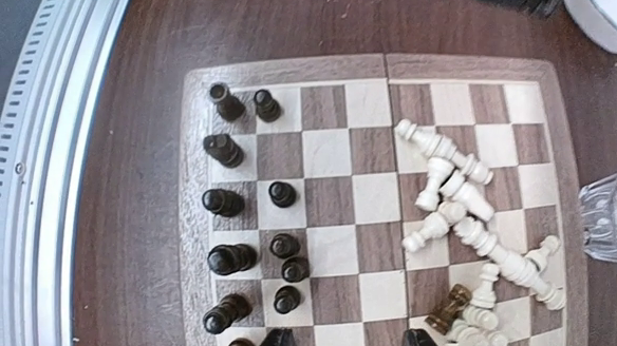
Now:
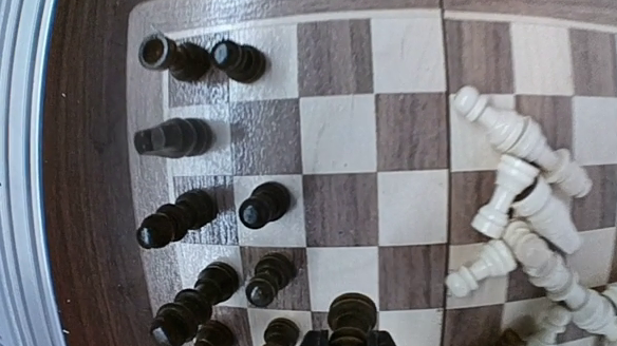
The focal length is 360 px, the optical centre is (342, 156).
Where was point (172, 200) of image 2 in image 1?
hidden
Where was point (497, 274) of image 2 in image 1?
[437, 236]
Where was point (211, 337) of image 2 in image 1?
[234, 300]
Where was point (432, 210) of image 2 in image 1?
[389, 198]
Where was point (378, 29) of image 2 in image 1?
[349, 90]
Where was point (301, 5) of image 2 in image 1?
[303, 77]
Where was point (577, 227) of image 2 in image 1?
[490, 205]
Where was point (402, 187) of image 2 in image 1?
[368, 184]
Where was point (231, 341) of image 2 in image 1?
[248, 309]
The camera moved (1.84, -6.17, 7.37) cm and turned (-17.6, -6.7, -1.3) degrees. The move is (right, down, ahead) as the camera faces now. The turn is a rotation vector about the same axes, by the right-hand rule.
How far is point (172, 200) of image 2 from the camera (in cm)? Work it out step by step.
In image 1: hidden, so can't triangulate
Depth: about 14.8 cm
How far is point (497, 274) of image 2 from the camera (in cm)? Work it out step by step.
In image 1: (437, 236)
Lens distortion: too large to triangulate
Depth: about 12.6 cm
